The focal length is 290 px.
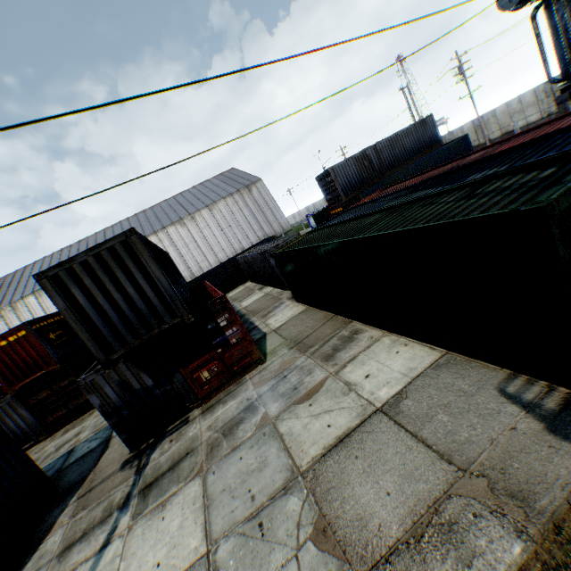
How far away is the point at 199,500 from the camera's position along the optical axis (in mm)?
6113

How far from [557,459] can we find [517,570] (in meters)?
1.41

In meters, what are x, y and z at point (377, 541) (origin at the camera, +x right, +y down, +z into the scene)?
(1.25, 3.46, 3.87)

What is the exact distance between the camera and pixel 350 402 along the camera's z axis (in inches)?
257

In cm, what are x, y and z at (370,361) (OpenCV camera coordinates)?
(224, 201, 752)

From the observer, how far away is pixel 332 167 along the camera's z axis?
2347 centimetres

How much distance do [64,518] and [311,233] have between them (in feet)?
45.5

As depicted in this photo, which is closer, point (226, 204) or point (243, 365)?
point (243, 365)

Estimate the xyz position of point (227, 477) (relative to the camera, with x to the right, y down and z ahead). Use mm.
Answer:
(-1272, 4251, 6312)

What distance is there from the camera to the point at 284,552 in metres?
4.32

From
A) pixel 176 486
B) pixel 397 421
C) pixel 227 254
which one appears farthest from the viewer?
pixel 227 254

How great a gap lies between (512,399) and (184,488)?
705cm

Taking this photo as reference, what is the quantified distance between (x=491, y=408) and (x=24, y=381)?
20324 millimetres

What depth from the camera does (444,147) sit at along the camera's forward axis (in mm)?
23859

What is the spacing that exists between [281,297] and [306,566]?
14471mm

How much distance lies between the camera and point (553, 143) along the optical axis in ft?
21.0

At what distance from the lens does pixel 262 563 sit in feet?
14.2

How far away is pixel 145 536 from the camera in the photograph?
5.96 meters

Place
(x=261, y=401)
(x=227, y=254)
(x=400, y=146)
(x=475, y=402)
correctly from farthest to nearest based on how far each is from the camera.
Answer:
1. (x=227, y=254)
2. (x=400, y=146)
3. (x=261, y=401)
4. (x=475, y=402)

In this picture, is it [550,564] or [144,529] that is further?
[144,529]

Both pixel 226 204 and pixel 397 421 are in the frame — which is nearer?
pixel 397 421

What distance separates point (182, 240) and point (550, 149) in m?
42.9

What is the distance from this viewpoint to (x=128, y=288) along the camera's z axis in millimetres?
7703
